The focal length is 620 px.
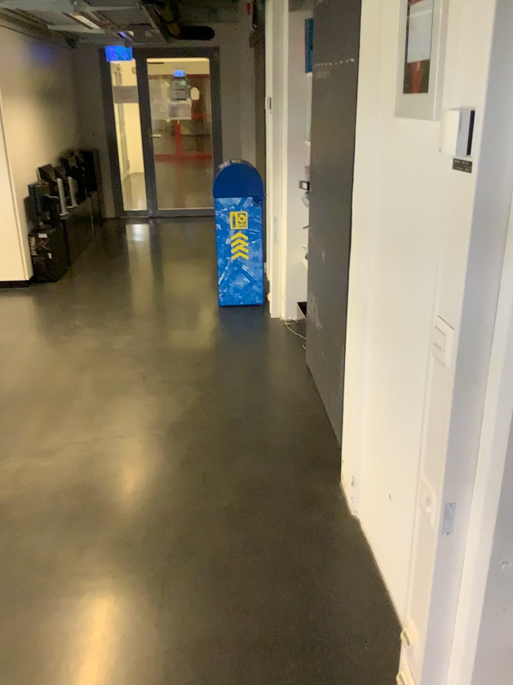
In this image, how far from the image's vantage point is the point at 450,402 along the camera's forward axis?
1274 millimetres

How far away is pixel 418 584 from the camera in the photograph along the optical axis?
4.77 feet

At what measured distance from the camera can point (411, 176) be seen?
1.63m

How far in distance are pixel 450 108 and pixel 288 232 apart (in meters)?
3.14

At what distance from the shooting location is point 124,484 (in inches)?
105

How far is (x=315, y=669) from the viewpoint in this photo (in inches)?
71.6

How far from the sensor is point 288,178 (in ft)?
14.2

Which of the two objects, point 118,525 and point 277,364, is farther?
point 277,364

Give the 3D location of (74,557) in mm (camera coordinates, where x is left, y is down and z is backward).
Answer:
(654, 773, -2253)

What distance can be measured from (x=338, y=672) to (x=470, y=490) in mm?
844

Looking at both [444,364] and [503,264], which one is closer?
[503,264]

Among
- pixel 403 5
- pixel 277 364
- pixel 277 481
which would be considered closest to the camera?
pixel 403 5

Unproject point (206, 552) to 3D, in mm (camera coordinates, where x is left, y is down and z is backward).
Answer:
(182, 761, -2285)

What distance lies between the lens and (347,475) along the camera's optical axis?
2.54 m

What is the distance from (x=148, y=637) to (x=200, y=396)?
1628mm

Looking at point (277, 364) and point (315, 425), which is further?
point (277, 364)

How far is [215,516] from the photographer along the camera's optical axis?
2470 millimetres

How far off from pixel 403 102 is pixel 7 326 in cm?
356

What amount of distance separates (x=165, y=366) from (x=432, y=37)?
2.69m

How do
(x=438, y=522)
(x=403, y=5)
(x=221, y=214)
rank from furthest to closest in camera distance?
(x=221, y=214)
(x=403, y=5)
(x=438, y=522)

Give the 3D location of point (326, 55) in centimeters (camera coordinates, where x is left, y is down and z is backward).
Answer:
(-36, -145, -312)

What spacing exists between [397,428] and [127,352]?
2.47 meters

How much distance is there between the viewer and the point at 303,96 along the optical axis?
401cm
